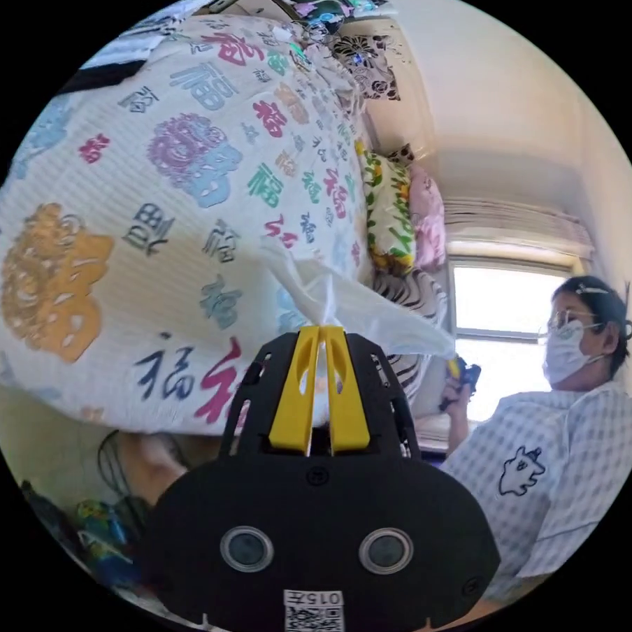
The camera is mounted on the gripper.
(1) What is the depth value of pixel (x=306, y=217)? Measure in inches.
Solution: Seen from the camera, pixel (x=306, y=217) lies at a depth of 20.2 inches.
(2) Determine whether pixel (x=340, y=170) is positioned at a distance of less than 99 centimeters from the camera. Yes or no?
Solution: yes
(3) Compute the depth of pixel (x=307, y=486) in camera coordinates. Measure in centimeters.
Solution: The camera is separated from pixel (x=307, y=486) by 4.2 centimeters.
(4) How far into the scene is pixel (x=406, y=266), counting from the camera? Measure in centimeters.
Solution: From the viewpoint of this photo, pixel (x=406, y=266) is 112.4 centimeters away.
